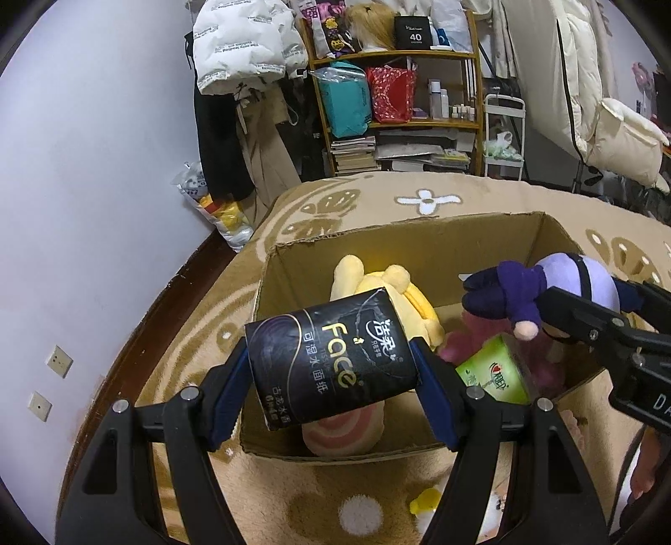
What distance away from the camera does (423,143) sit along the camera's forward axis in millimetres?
1011

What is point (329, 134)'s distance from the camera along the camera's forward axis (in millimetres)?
1003

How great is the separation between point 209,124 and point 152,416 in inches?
40.32

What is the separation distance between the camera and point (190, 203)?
103.4 cm

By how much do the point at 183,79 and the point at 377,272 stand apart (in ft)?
4.275

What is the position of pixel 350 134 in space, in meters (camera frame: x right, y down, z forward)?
(0.079, -0.582, 0.969)

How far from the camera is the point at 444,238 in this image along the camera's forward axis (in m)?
0.188

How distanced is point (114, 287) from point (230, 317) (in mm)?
801

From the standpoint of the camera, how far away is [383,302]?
0.353ft

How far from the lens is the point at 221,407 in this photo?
0.228 ft

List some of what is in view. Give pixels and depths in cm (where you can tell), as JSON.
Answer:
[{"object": "black tissue pack", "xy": [331, 356], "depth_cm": 9.7}, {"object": "green tissue pack", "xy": [495, 373], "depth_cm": 13.2}, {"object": "magenta plush", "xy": [474, 336], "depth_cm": 17.8}, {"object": "cluttered shelf", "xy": [399, 105], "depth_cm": 87.6}, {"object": "yellow plush", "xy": [411, 306], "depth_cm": 18.6}, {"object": "lilac-headed plush doll", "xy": [579, 281]}]

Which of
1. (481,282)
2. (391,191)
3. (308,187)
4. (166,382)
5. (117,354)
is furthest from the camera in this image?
(117,354)

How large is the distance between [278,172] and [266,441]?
1093 millimetres

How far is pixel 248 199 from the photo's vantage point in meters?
1.049

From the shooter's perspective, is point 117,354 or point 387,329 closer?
point 387,329

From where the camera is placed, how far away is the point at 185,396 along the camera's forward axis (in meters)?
0.068

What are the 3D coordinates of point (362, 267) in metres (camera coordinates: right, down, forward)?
(0.023, -0.005, 0.190)

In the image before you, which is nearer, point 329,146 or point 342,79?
point 342,79
